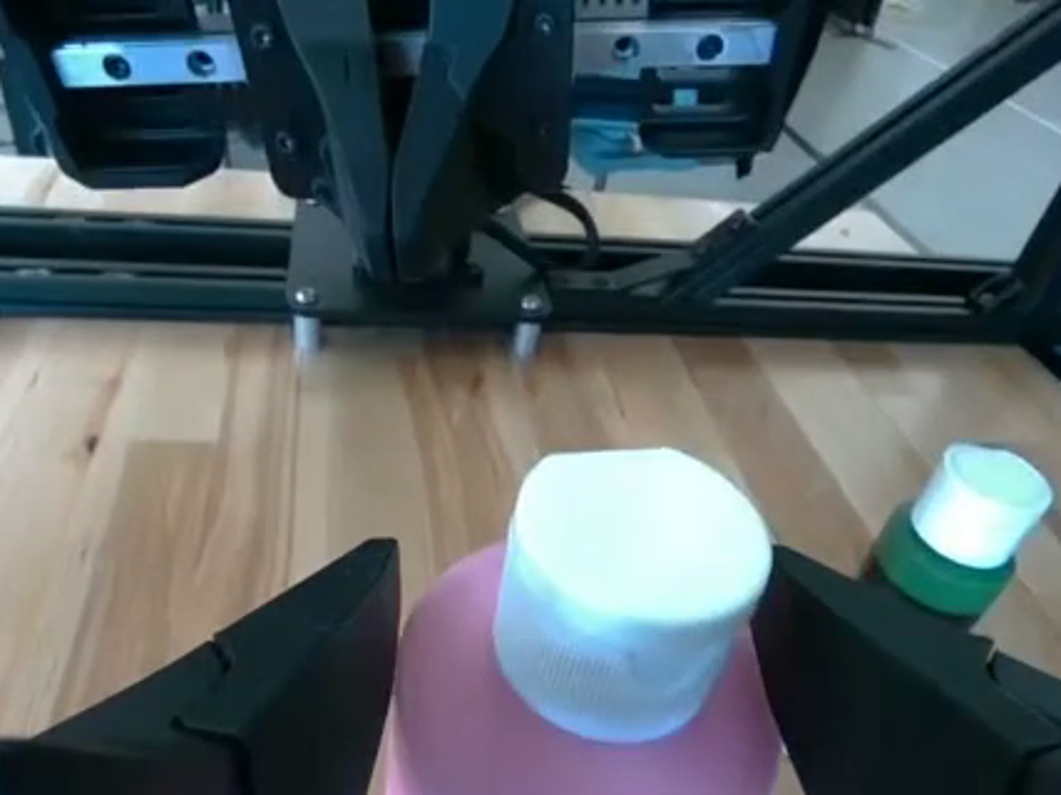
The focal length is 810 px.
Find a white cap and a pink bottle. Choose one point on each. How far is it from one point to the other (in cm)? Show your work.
White cap: at (637, 567), depth ≈ 8.0 cm
Pink bottle: at (587, 734), depth ≈ 8.7 cm
Difference in the image plane ≈ 2.0 cm
Depth difference = 8.7 − 8.0 = 0.7 cm
Total distance = √(difference in the image plane² + depth difference²) = √(2.0² + 0.7²) = 2.1 cm
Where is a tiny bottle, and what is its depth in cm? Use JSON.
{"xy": [952, 535], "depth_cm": 20.9}
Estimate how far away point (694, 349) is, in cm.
42.7
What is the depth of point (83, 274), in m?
0.380
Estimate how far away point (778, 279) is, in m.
0.470
